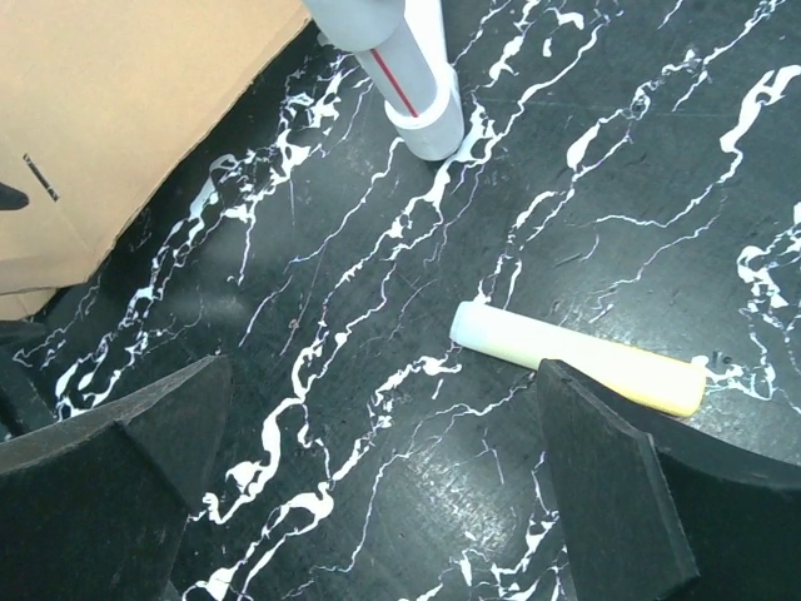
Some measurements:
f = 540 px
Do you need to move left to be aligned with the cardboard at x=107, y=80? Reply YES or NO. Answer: YES.
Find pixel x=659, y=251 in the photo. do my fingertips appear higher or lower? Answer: Lower.
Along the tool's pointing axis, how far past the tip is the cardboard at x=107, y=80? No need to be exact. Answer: About 32 cm.
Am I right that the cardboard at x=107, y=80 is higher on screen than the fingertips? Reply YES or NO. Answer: YES.
